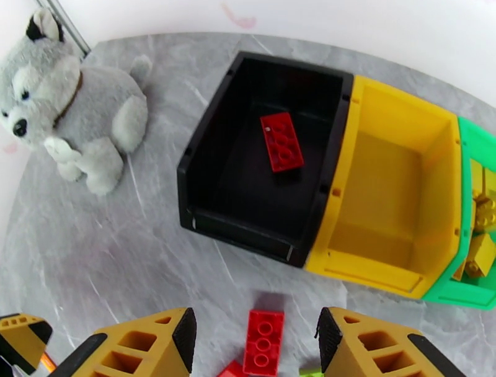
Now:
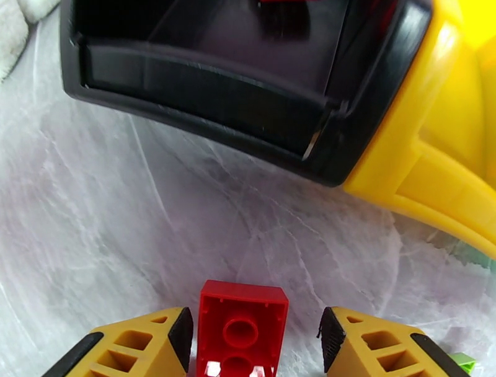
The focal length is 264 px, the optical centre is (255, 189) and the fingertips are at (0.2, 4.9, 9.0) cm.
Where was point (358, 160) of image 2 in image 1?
[306, 260]
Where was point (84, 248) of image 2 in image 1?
[188, 297]
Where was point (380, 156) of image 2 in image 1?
[313, 257]
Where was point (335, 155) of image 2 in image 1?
[297, 259]
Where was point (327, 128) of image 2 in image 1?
[292, 251]
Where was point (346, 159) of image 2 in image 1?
[301, 260]
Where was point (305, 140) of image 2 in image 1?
[286, 254]
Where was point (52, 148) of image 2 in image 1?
[165, 247]
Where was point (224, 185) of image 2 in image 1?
[259, 268]
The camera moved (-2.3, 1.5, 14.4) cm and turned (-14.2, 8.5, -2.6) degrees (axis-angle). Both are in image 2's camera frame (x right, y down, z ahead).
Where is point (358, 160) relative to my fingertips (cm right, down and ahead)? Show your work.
Match in image 1: (306, 260)
Lens distortion: small
With the camera's turn undone = (306, 260) rotated by (14.2, -8.5, 2.6) degrees = (263, 193)
Disparity in x = 263 - 358 = -95 px
Pixels from centre = 263 - 255 = 8 px
Depth = (focal length × move right - pixels from centre × move ahead) / disparity = (264 × (-2.3) - 8 × 14.4) / (-95) = (-607.2 - 115.2) / (-95) = -722.4 / (-95) = 7.6 cm
Right of the camera ≈ 3.2 cm
Down from the camera ≈ -0.9 cm
From the fingertips = (right, down, depth) - fingertips = (3.2, -0.9, 7.6) - (0.2, 4.9, 9.0) = (3.0, -5.8, -1.4) cm
Would the fingertips close on that exact spot? no
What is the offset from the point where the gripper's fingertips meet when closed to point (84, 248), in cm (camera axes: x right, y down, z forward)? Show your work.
Match in image 1: (188, 297)
Lens distortion: too large to triangulate
Estimated depth ≈ 10.6 cm
Right of the camera ≈ -8.5 cm
Down from the camera ≈ 2.9 cm
From the fingertips = (right, down, depth) - fingertips = (-8.5, 2.9, 10.6) - (0.2, 4.9, 9.0) = (-8.7, -2.0, 1.6) cm
Would the fingertips close on that exact spot? no
